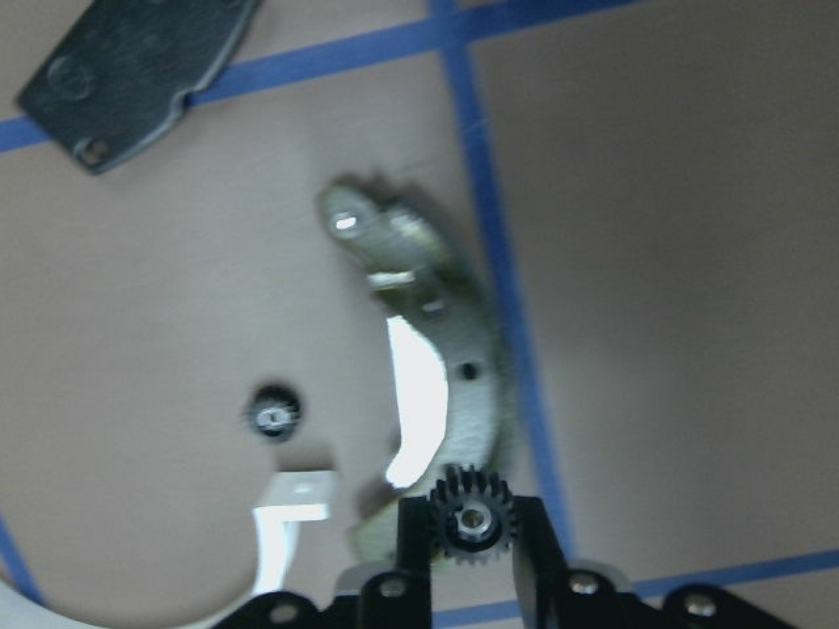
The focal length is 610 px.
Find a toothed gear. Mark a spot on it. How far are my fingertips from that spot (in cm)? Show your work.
Where the fingertips would meet: at (470, 534), depth: about 16.0 cm
Toothed gear: at (473, 518), depth: about 14.6 cm
Ahead = object depth - fingertip depth = 14.6 - 16.0 = -1.4 cm
Right of the fingertips: about 0.0 cm
Down from the fingertips: about -0.9 cm
Distance = sqrt(ahead^2 + right^2 + down^2) = sqrt((-1.4)^2 + 0.0^2 + (-0.9)^2) = 1.7 cm
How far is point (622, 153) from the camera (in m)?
0.209
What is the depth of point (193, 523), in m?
0.259
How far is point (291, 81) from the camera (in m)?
0.205
